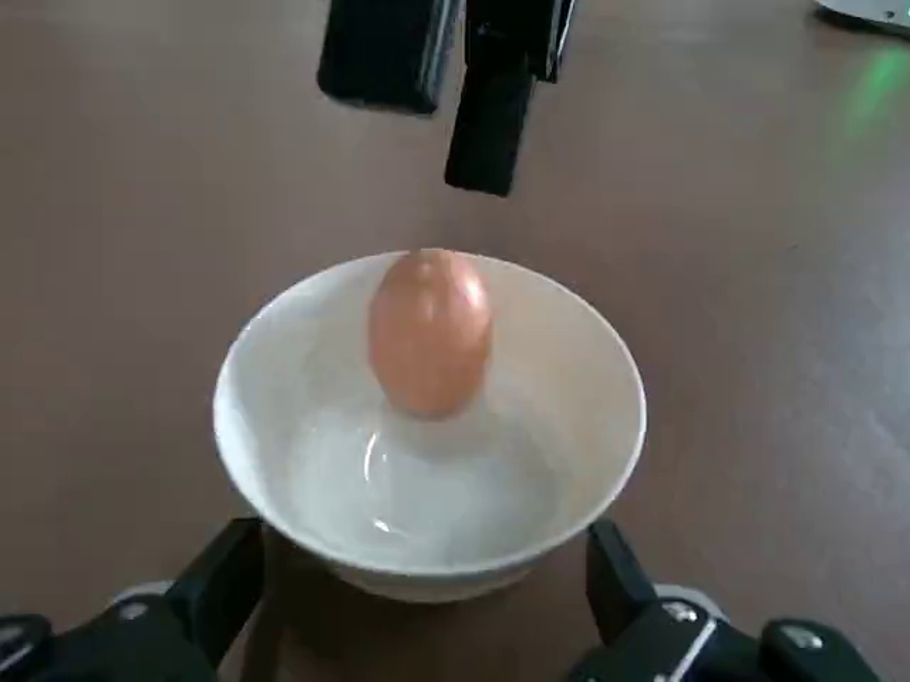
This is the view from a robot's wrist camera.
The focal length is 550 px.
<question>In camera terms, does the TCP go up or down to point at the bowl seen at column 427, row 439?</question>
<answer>Up.</answer>
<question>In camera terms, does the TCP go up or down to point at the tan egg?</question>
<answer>Up.</answer>
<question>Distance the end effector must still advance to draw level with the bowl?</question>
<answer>About 3.8 cm.</answer>
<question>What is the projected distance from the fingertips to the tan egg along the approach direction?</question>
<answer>About 2.7 cm.</answer>
